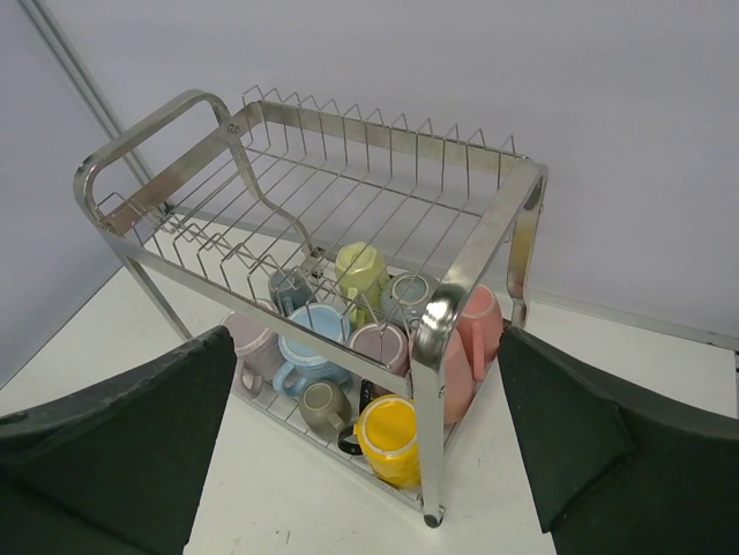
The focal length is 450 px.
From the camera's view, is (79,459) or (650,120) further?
(650,120)

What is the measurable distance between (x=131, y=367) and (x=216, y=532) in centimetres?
34.4

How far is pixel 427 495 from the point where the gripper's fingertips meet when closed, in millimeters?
391

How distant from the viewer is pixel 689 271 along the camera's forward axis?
0.607m

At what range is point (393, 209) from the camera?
2.548 ft

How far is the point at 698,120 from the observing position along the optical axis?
46.8 cm

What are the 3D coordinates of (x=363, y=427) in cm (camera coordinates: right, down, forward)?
(-0.9, 16.7, 51.3)

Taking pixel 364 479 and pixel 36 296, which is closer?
pixel 364 479

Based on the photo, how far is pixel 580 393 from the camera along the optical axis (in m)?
0.092

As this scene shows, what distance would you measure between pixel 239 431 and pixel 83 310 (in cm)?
46.4

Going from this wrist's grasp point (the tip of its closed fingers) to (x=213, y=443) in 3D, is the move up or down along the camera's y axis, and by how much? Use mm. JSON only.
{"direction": "down", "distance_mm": 29}

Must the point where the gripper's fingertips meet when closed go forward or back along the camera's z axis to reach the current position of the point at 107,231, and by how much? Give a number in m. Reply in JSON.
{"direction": "forward", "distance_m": 0.286}

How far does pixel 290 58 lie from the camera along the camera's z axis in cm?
62.9

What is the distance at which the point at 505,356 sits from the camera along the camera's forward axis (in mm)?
142

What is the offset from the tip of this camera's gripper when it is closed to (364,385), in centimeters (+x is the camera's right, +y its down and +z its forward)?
(-0.7, 11.4, 41.5)

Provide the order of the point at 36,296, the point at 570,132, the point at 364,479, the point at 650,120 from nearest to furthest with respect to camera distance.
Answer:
the point at 650,120 → the point at 570,132 → the point at 364,479 → the point at 36,296

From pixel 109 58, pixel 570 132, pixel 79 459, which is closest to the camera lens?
pixel 79 459

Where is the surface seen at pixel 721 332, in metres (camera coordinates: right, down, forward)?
(0.521, 0.077, 0.662)

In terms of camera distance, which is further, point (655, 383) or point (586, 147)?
point (655, 383)

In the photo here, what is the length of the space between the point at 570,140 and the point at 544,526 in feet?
1.734

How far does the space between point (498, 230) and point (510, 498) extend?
0.421m

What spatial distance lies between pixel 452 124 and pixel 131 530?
0.593 meters

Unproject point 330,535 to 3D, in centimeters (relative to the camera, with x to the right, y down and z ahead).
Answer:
(-5.1, 32.3, 56.5)

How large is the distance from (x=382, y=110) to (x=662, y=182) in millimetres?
365

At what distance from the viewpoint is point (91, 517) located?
72mm

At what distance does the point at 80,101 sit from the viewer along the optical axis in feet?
2.857

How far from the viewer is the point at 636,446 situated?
0.073 m
